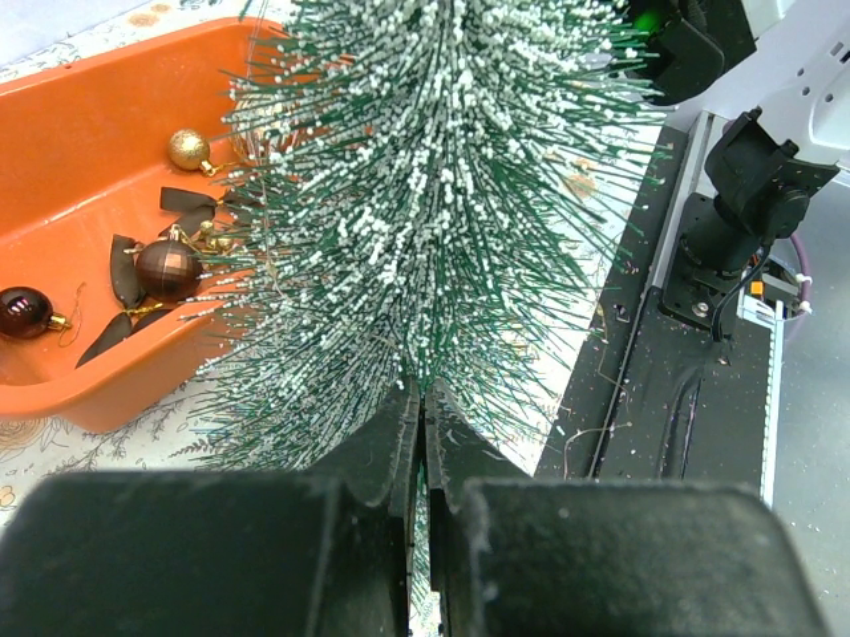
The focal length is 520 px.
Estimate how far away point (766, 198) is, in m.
0.424
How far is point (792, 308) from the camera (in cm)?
51.5
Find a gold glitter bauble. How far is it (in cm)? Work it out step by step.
Position in the image: (187, 145)
Opposite edges: (167, 151), (208, 148)
Span in the image = √((208 - 167)² + (151 - 148)²) = 41 px
Physical span ≈ 3.8 cm
Distance = focal length × physical span / span in the image = 520 × 3.8 / 41 = 48.2 cm
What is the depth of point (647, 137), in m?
0.672
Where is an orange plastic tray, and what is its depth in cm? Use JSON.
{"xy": [86, 126], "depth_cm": 43.7}
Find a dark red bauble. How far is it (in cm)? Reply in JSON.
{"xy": [169, 268], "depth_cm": 38.9}
